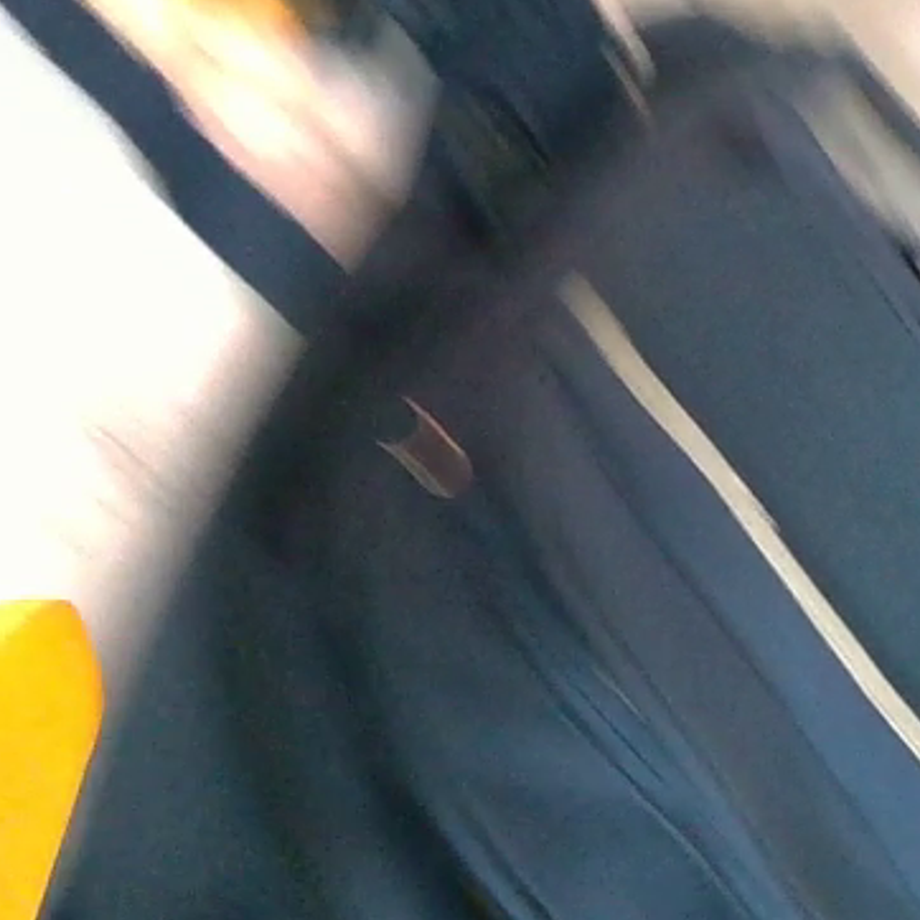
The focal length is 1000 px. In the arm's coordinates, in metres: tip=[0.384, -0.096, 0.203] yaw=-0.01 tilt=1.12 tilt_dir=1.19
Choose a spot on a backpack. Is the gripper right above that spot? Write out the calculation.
Backpack: at (621, 672)
Where the gripper would land: (118, 770)
Offset right in the image ≈ 0.084 m
Offset up in the image ≈ 0.022 m
Image right, in the arm's axes = (cos(yaw), sin(yaw)) = (cos(-0.01), sin(-0.01)) = (1.000, -0.010)
Image up, in the arm's axes = (-sin(yaw), cos(yaw)) = (0.010, 1.000)
Move = offset right · image right + offset up · image up = 0.084 · (1.000, -0.010) + 0.022 · (0.010, 1.000) = (0.084, 0.021) m
New position = tip + move = (0.384, -0.096) + (0.084, 0.021) = (0.468, -0.075) m
Length of the move = √(0.084² + 0.021²) = 0.087 m
Lined up (within 0.02 m)? 0.087 ≥ 0.02, so no
